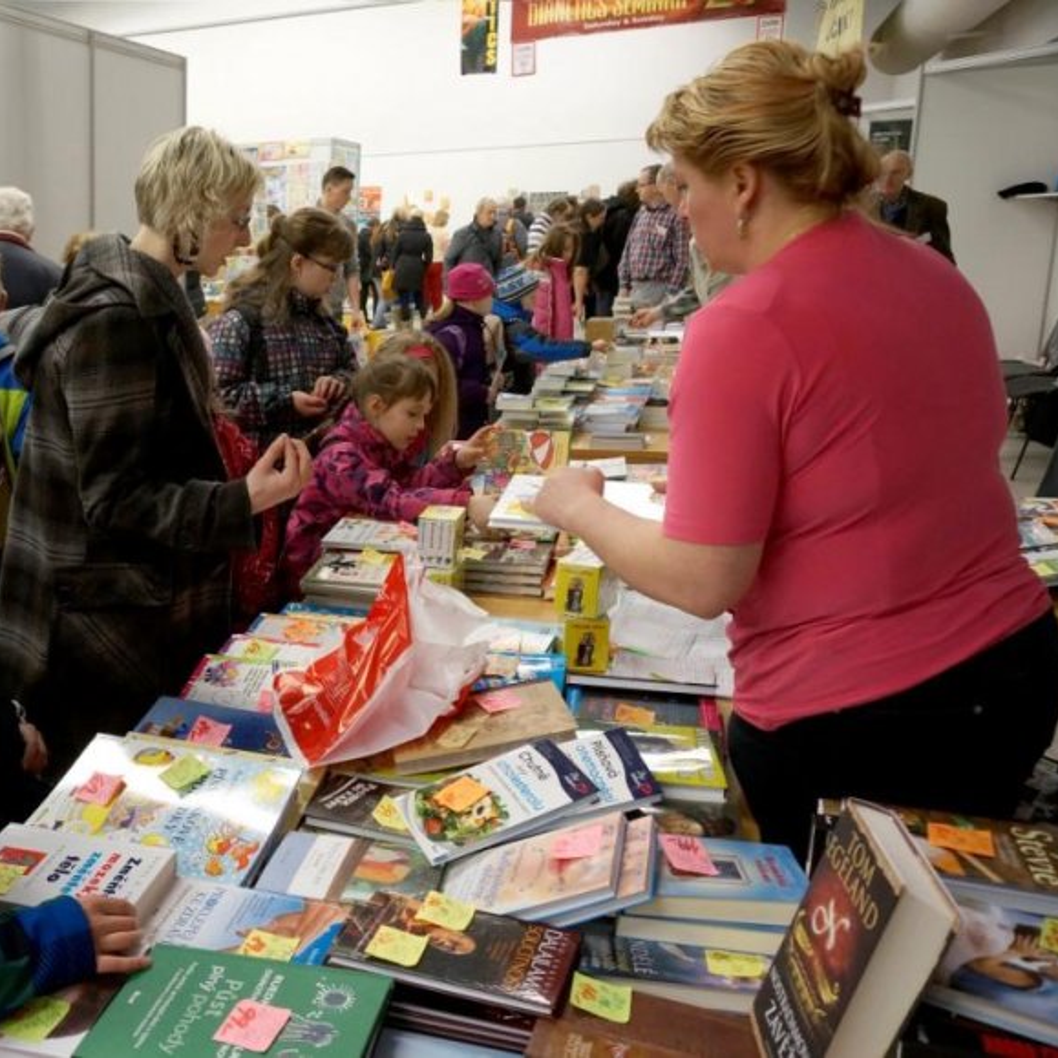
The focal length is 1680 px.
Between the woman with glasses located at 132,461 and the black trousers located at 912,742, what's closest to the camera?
I'd say the black trousers.
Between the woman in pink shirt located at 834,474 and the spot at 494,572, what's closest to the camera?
I'd say the woman in pink shirt located at 834,474.
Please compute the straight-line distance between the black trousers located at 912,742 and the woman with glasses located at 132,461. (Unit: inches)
Around 43.7 in, point to point.
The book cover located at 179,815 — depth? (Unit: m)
Its depth is about 1.979 m.
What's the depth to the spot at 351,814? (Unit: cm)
It's about 201.9 cm away.
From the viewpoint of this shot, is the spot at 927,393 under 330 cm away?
Yes
